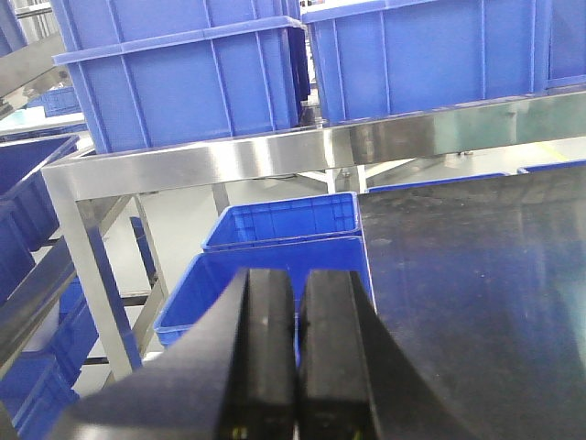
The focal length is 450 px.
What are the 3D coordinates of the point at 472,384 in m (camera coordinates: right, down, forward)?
(0.122, 0.120, 0.296)

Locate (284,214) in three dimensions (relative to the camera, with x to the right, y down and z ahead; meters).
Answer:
(0.003, 0.044, 1.404)

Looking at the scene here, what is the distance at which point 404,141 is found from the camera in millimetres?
618

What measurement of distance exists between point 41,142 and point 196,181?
814 mm

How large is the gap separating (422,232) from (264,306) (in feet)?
1.43

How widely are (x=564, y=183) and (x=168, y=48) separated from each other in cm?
55.9

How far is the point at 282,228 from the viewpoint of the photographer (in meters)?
1.42

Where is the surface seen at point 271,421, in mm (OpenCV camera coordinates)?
(-2, 38, 79)

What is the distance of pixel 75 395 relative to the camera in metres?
1.16

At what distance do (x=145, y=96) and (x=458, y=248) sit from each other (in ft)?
1.60

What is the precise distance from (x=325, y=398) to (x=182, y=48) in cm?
64.3

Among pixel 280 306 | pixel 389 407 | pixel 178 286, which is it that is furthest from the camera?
pixel 178 286

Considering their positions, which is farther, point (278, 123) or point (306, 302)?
point (278, 123)

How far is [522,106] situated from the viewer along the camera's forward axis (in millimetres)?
588

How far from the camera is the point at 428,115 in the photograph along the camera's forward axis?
602mm

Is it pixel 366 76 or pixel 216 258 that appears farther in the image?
pixel 216 258

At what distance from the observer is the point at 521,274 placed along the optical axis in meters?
0.40

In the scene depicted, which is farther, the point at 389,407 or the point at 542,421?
the point at 542,421

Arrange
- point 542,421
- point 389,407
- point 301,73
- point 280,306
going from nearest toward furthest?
point 389,407 < point 280,306 < point 542,421 < point 301,73

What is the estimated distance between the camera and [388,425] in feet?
0.21

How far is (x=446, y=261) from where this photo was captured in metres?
0.44

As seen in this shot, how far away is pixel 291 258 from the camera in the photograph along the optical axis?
1.12 meters

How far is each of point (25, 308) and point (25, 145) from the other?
1.752ft
